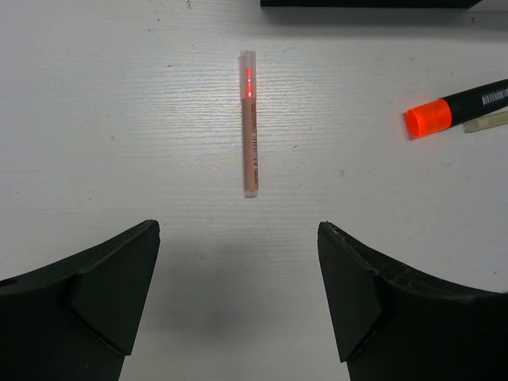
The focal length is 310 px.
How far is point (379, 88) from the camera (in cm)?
27.5
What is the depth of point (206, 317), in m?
0.271
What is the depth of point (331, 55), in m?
0.268
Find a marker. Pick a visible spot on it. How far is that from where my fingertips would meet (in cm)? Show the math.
Where the fingertips would meet: at (236, 228), depth ≈ 14.9 cm
Marker: at (452, 110), depth ≈ 26.8 cm
Forward = object depth - fingertip depth = 26.8 - 14.9 = 11.9 cm
Right of the fingertips ≈ 18.3 cm
Down from the fingertips ≈ -8.9 cm
Distance = √(forward² + right² + down²) = √(11.9² + 18.3² + (-8.9)²) = 23.6 cm
